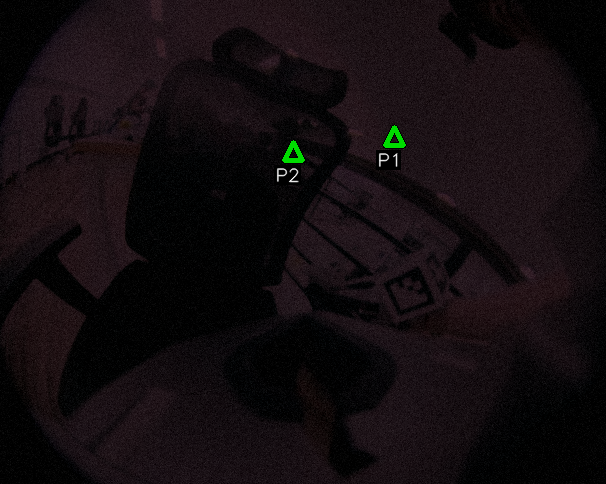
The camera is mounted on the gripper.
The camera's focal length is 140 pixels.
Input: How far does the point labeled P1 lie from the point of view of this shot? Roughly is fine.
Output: roughly 205 centimetres
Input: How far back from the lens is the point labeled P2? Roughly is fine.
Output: roughly 31 centimetres
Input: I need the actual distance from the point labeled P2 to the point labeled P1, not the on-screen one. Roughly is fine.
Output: roughly 306 centimetres
